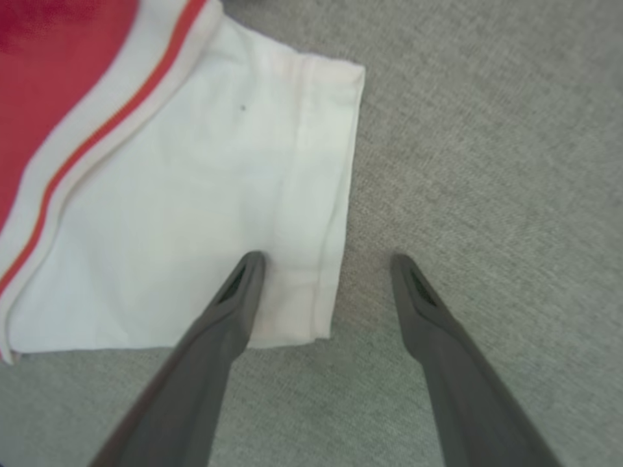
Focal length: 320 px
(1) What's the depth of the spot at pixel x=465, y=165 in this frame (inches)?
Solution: 4.0 in.
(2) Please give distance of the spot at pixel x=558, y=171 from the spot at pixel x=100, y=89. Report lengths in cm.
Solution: 15.0 cm.
